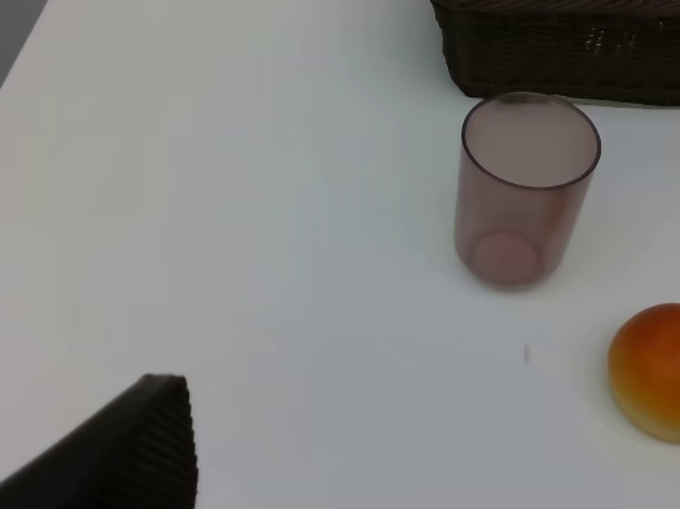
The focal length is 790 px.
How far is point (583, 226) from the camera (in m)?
0.493
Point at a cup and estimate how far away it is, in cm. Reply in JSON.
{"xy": [531, 152], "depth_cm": 43.8}
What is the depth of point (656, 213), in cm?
50.3
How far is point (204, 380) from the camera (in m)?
0.414
